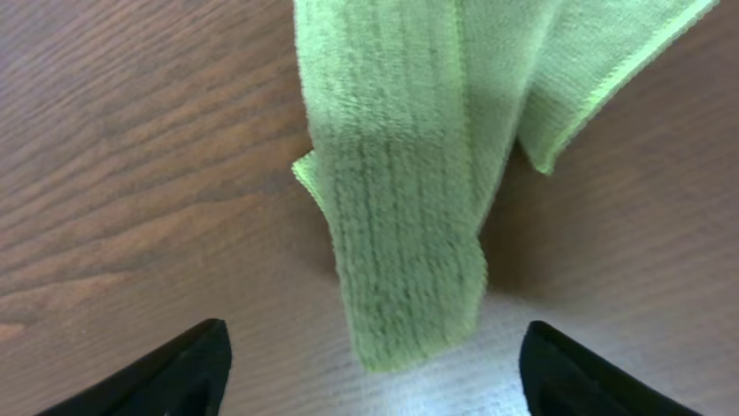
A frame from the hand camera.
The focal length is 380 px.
* **deeper of the surface at 583,203 and the surface at 201,287:** surface at 201,287
* **the surface at 173,282 ↔ the surface at 583,203 distance (cm):** 18.1
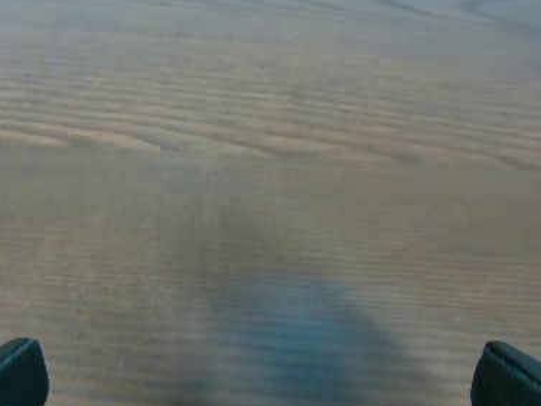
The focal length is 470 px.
* **deeper of the surface at 69,224 and the surface at 137,98:** surface at 137,98
* **the surface at 69,224 ↔ the surface at 491,257 distance (cm):** 24.7
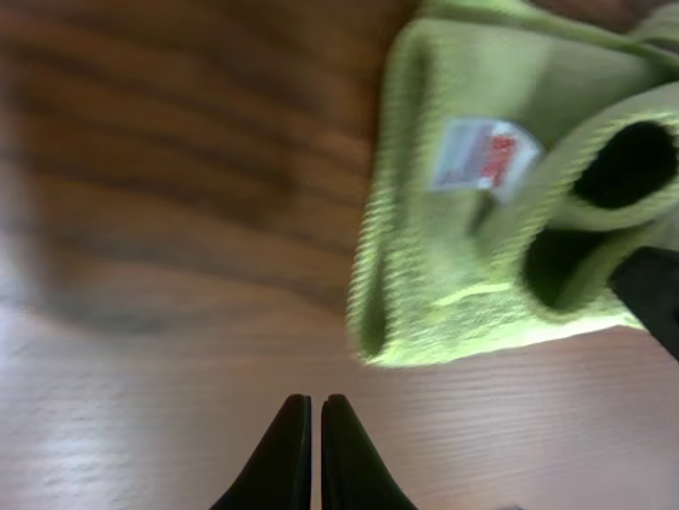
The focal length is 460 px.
* **deeper of the surface at 16,217 and the surface at 406,36:** surface at 406,36
* **the surface at 406,36 ↔ the surface at 633,373 distance (cm):** 24.5
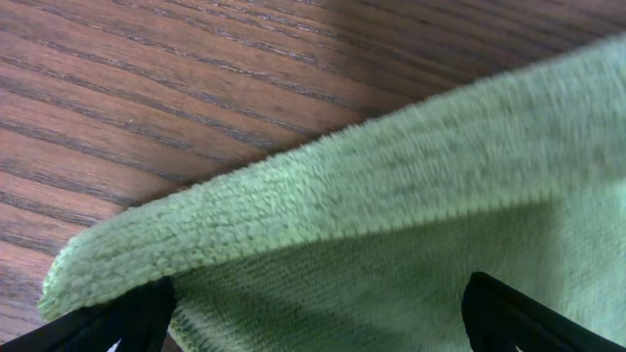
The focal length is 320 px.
* **the surface at 415,61 ↔ the surface at 25,79 distance (cm):** 12.5
